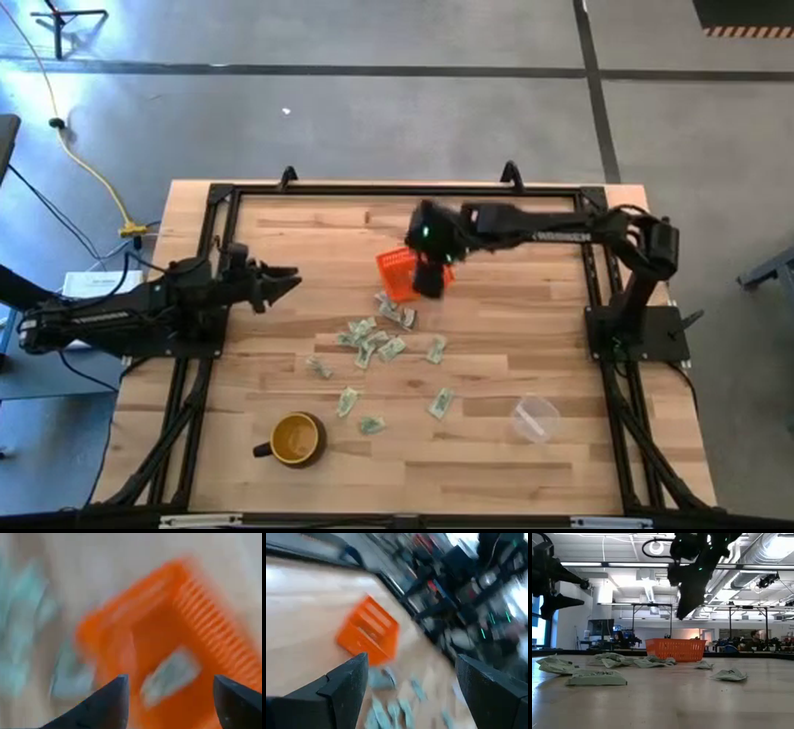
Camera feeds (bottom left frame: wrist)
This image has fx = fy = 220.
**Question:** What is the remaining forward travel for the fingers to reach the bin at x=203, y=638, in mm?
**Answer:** 117 mm

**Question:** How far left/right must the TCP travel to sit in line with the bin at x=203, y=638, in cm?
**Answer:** right 4.2 cm

